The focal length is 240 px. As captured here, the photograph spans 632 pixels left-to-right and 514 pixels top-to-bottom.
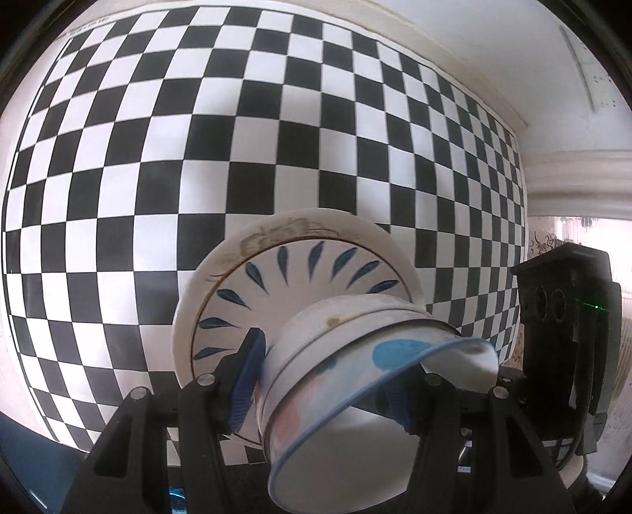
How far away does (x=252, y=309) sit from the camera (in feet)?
0.523

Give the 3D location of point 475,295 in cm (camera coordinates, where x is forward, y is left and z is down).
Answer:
(31.1, -23.7, 3.8)

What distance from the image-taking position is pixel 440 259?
0.266 m

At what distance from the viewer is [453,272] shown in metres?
0.280

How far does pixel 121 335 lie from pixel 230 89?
229 mm

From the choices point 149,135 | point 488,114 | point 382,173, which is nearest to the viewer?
point 149,135

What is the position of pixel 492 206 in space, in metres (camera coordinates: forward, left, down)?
(0.320, -0.292, -0.108)

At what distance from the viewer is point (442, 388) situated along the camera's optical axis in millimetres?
71

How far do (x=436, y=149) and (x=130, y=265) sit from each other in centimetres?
34.6

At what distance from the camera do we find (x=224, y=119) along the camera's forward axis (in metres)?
0.162

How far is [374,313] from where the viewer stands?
0.306 ft

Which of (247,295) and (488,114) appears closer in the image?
(247,295)

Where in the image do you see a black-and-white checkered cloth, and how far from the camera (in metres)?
[158, 158], 0.144 metres

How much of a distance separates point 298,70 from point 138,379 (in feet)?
1.052

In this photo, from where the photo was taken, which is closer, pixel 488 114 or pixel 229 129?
pixel 229 129

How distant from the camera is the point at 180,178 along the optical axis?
0.154 m

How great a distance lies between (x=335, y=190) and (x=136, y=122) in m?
0.192

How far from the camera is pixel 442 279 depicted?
10.64 inches
